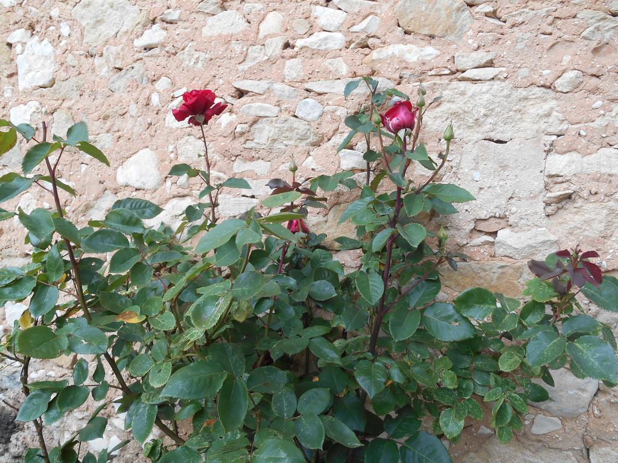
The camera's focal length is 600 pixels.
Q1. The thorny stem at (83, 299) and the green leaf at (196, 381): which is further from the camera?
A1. thorny stem

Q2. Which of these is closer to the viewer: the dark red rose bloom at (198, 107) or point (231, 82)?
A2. dark red rose bloom at (198, 107)

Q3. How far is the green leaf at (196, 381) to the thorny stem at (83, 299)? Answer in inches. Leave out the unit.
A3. 10.0

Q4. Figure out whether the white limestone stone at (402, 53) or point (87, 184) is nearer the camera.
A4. white limestone stone at (402, 53)

